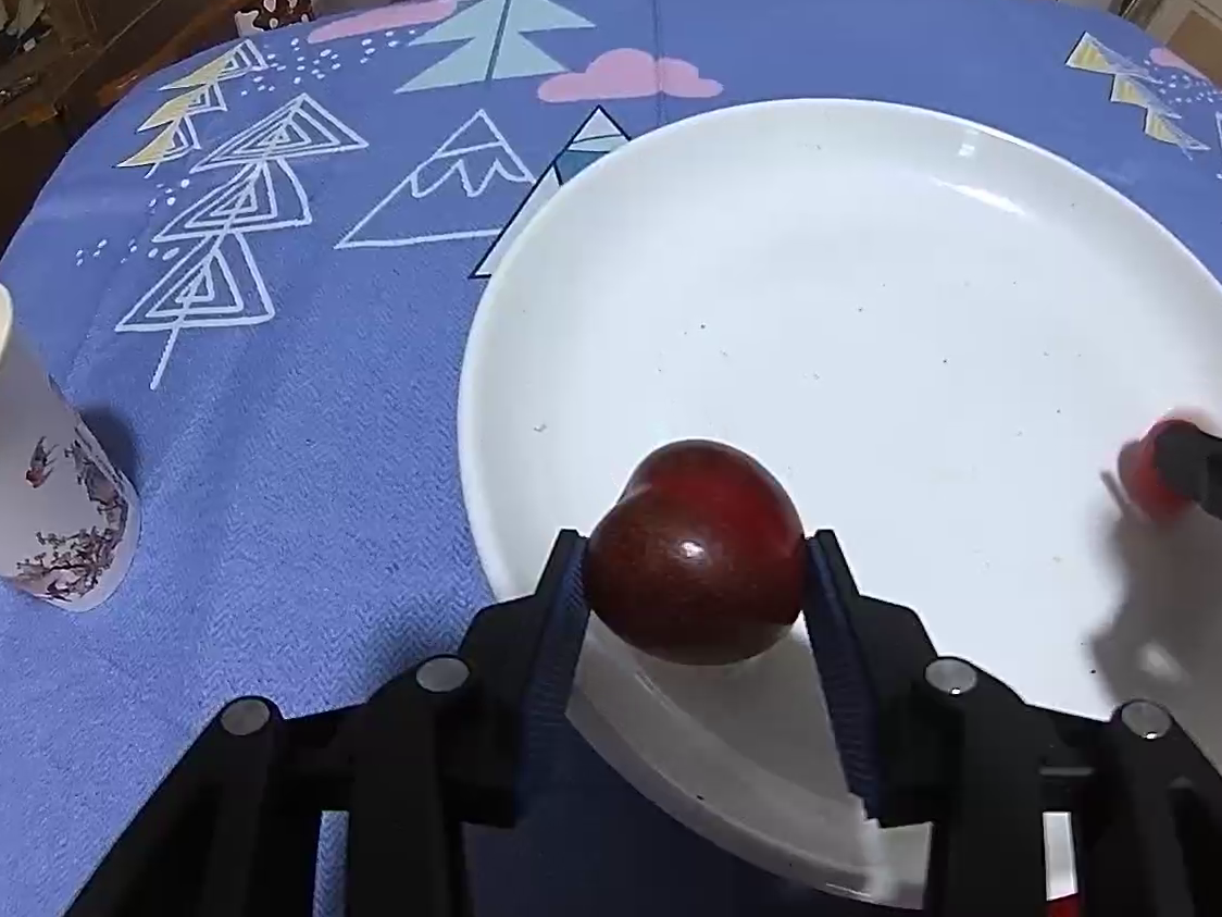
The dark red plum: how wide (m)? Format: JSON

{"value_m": 0.037}

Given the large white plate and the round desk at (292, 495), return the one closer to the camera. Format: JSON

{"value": "round desk"}

